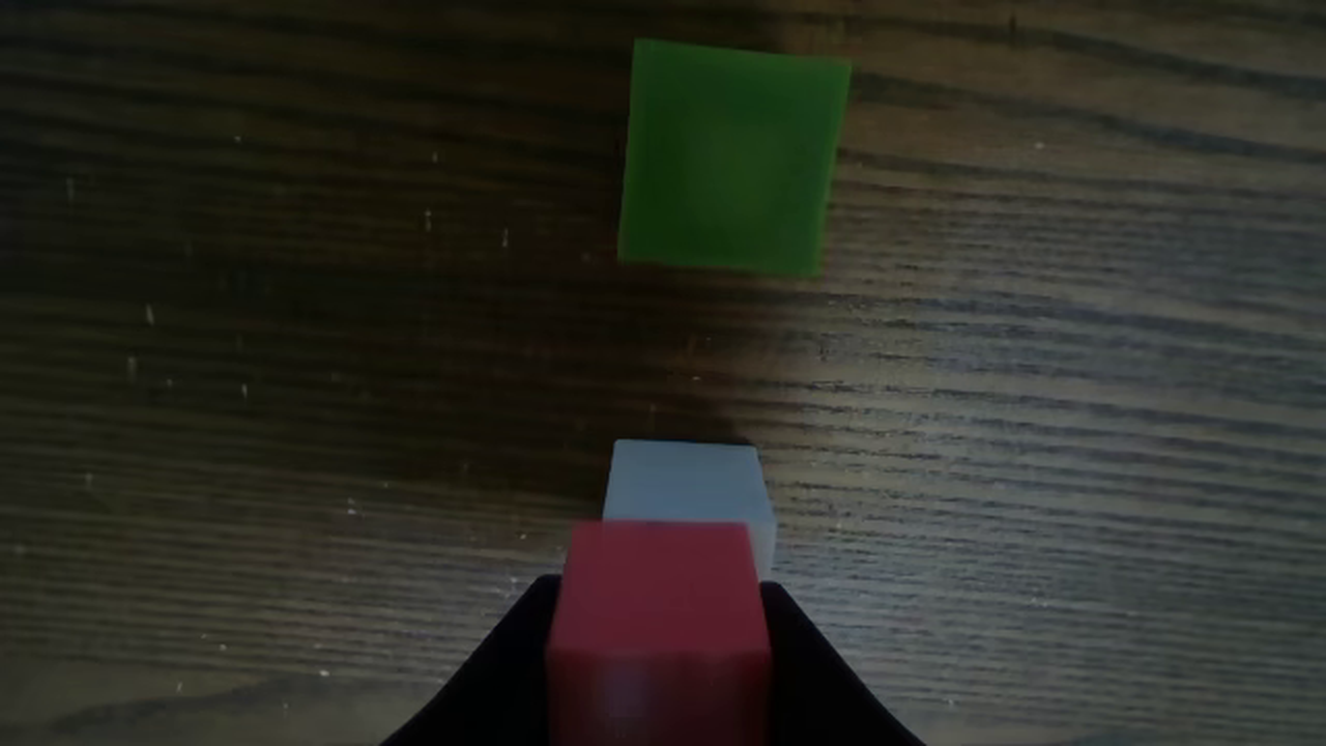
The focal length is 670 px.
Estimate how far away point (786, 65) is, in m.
0.079
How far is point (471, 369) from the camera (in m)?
0.119
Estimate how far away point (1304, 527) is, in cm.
12.6
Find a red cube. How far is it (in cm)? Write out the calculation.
Pixel: (659, 660)
Endpoints: (552, 633), (767, 633)
Span in the image = 767 - 552 = 215 px
Actual span ~ 2.5 cm
Distance = focal length * actual span / span in the image = 670 * 2.5 / 215 = 7.8 cm
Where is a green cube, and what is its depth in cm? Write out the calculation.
Pixel: (734, 110)
Endpoints: (723, 265), (742, 52)
Span in the image = sqrt((742 - 723)**2 + (265 - 52)**2) = 214 px
Actual span ~ 2.5 cm
Distance = focal length * actual span / span in the image = 670 * 2.5 / 214 = 7.8 cm
